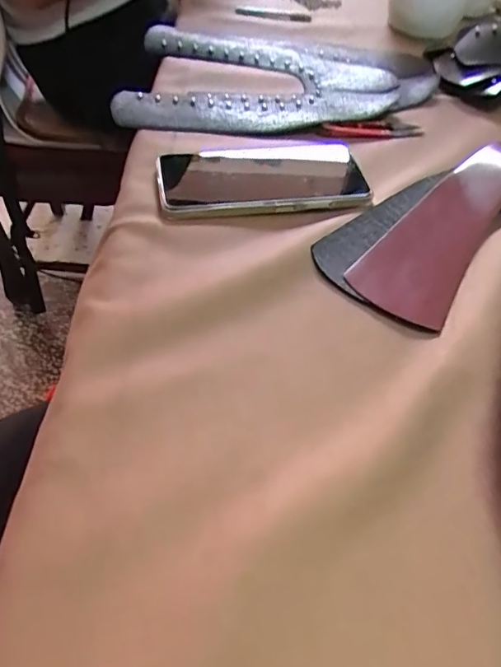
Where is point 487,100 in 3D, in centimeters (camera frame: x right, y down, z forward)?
(25.7, -25.3, 54.9)

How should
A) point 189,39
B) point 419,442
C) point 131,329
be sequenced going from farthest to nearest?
point 189,39 > point 131,329 > point 419,442

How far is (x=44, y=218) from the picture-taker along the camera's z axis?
132.3 centimetres

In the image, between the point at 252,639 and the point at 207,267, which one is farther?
the point at 207,267

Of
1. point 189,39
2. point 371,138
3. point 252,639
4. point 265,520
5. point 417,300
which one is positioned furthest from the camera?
point 189,39

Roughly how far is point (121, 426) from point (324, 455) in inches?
4.24

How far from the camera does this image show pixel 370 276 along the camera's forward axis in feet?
1.157

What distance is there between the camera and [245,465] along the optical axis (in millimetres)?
259

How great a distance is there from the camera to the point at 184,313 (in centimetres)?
31.8

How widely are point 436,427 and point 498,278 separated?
0.143 meters

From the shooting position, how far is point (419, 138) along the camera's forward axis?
49.7cm

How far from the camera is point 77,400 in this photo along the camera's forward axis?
275 millimetres

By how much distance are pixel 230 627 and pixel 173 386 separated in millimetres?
125

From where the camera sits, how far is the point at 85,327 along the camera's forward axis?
31.1cm

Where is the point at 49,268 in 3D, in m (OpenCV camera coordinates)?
(-0.456, -0.147, 1.152)

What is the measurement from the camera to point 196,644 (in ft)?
0.667

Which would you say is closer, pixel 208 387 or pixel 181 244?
pixel 208 387

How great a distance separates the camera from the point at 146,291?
1.081ft

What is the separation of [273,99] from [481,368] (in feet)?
1.185

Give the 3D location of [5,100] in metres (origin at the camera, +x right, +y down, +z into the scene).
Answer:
(-0.410, -0.389, 0.848)

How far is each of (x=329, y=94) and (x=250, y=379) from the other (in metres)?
0.375

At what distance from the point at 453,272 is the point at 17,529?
1.031ft

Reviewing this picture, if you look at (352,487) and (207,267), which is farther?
(207,267)
